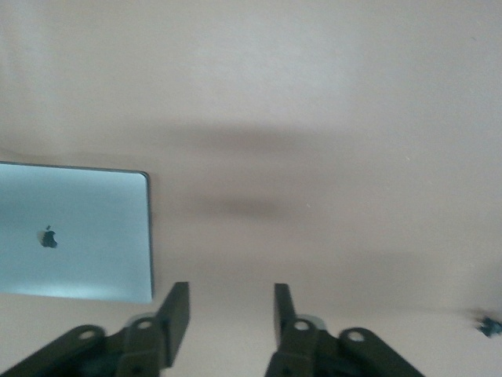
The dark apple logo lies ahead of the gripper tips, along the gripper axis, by 279 mm.
